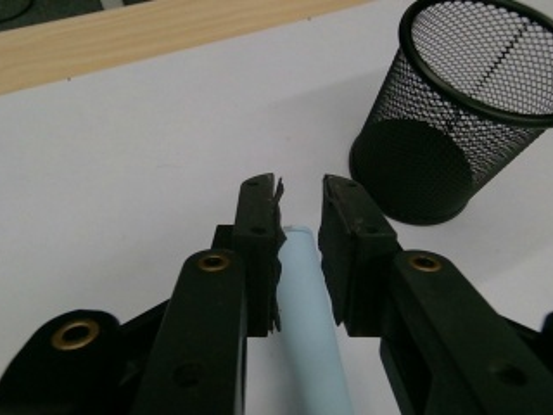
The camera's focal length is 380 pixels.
How far away does the cup at pixel column 462, row 130 sit from the point where this was shot? In centimeters, please.
Answer: 16.3
What's the camera's distance to the handle at pixel column 310, row 344? In centimeters, please.
Answer: 17.0
Tell me if the surface at column 291, row 218 is farther away than the surface at column 339, row 383.
Answer: yes
Give me the range from the camera to the surface at column 132, row 248. In centimeters, please.
Answer: 20.9
Of the surface at column 396, row 222 and the surface at column 389, row 25, which is a longer way from the camera?
Answer: surface at column 389, row 25
